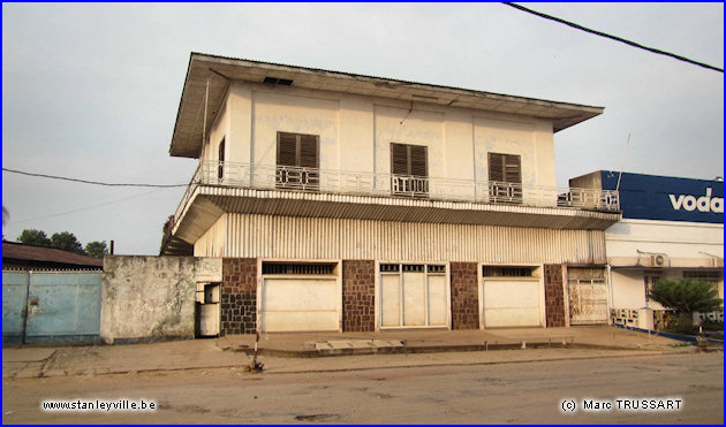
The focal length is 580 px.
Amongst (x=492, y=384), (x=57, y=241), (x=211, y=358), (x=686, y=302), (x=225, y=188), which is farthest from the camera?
(x=57, y=241)

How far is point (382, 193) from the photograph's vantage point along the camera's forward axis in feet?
64.6

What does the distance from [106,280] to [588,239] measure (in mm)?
16933

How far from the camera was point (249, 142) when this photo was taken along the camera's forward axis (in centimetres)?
1841

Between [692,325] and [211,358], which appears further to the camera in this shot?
[692,325]

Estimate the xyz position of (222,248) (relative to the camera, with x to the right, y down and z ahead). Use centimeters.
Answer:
(-429, 106, 1784)

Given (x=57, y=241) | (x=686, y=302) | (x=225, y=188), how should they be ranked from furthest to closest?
(x=57, y=241), (x=686, y=302), (x=225, y=188)

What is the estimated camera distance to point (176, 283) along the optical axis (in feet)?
56.6

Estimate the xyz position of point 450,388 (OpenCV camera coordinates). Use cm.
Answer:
(147, 296, 983)

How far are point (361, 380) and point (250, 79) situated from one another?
36.7 ft

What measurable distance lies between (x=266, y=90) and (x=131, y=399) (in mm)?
12050

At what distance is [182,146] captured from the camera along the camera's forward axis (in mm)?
26125

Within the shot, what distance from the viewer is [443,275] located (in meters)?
20.1

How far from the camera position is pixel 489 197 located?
21.0m

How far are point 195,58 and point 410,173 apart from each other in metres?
8.00

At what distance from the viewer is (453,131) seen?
2103 centimetres

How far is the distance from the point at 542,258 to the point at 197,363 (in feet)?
44.0

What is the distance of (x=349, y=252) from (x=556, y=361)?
7.41 metres

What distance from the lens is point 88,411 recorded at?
8.18 m

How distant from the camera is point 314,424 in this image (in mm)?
7266

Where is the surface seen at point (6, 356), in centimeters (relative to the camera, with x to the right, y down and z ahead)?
(-860, 344, 1404)

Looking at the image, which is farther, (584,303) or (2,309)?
(584,303)

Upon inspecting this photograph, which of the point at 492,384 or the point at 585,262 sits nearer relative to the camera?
the point at 492,384
